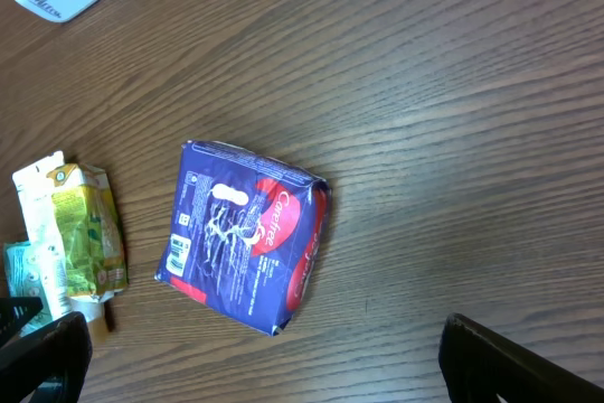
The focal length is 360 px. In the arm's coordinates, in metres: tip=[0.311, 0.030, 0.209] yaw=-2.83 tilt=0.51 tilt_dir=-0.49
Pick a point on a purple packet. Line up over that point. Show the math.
Purple packet: at (249, 212)
Spot straight below the gripper: (360, 225)
Offset right in the image ≈ -0.073 m
Offset up in the image ≈ 0.014 m
Image right, in the arm's axes = (cos(yaw), sin(yaw)) = (cos(-2.83), sin(-2.83)) = (-0.952, -0.307)
Image up, in the arm's axes = (-sin(yaw), cos(yaw)) = (0.307, -0.952)
Move = offset right × image right + offset up × image up = -0.073 × (-0.952, -0.307) + 0.014 × (0.307, -0.952) = (0.074, 0.009) m
Target = tip + move = (0.311, 0.030) + (0.074, 0.009) = (0.385, 0.039) m
Distance to move = √(0.074² + 0.009²) = 0.075 m
Lined up before moving (within 0.02 m)? 0.075 ≥ 0.02, so no
